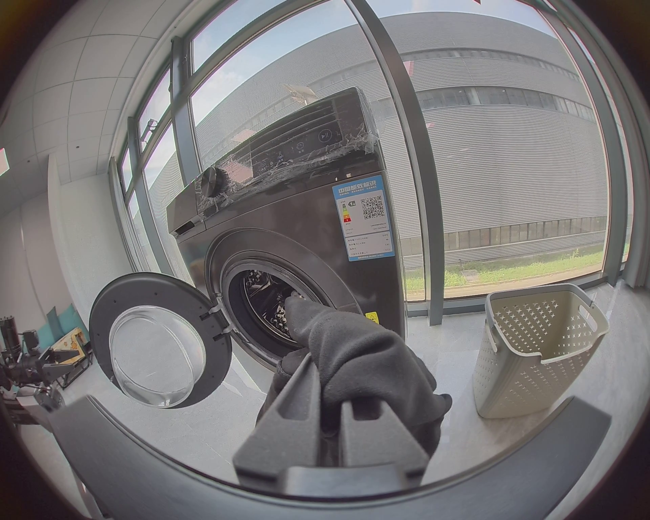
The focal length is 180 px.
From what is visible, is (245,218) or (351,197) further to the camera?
(245,218)

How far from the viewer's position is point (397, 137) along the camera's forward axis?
661 mm

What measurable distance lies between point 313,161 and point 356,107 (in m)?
0.091

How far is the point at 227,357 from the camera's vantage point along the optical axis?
0.470m

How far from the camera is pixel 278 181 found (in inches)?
9.71

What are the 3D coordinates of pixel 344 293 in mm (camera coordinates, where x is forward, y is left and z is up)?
(293, -33, -56)

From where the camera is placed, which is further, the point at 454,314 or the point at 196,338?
the point at 454,314

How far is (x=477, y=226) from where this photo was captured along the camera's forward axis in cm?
66.6

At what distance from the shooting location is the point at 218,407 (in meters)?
0.596

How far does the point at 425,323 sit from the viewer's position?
838 millimetres

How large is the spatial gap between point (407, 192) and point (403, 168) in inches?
4.54

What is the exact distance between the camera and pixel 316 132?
0.664 ft

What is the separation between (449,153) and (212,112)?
5.215 ft

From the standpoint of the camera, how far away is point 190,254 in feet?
1.412

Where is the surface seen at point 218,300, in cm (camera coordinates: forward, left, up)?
(47.2, 32.1, -12.3)

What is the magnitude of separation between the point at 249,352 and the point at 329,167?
589 mm

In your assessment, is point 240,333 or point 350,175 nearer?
point 350,175

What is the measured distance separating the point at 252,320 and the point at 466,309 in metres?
1.043

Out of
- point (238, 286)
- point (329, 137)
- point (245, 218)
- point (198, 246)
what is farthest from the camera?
point (238, 286)

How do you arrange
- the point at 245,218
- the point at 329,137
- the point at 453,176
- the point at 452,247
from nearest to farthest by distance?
1. the point at 329,137
2. the point at 245,218
3. the point at 453,176
4. the point at 452,247

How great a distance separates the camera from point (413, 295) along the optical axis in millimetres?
924

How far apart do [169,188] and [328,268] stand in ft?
5.295

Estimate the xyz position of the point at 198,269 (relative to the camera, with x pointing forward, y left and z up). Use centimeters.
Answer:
(44.3, 36.9, -2.9)
